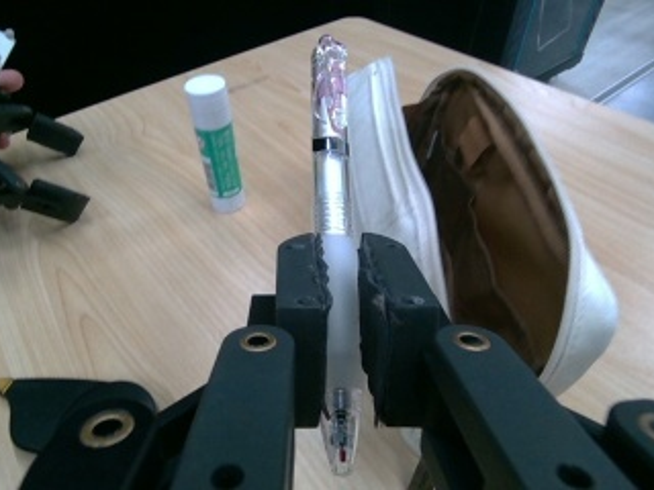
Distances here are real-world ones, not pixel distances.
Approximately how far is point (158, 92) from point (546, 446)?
495 mm

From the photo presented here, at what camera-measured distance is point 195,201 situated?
33.8 cm

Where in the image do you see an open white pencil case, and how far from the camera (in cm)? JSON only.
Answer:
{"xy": [491, 223], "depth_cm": 21.9}

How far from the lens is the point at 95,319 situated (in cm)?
26.3

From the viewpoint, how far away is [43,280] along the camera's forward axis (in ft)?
0.93

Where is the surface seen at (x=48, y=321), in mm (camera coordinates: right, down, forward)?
(-171, 47, 262)

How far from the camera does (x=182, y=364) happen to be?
24.2 cm

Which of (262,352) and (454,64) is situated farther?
(454,64)

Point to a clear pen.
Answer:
[332, 154]

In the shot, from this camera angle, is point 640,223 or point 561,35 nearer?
point 640,223

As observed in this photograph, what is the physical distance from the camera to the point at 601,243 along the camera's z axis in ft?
1.00

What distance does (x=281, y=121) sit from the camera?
1.374 feet

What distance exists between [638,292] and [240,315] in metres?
0.24

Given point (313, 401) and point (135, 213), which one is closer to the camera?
point (313, 401)

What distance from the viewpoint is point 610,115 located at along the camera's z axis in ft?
1.37

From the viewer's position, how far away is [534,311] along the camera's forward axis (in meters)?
0.18

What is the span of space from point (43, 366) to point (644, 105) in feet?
6.82

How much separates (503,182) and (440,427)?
0.17 meters

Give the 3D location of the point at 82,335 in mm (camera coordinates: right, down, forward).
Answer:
(-145, 54, 254)
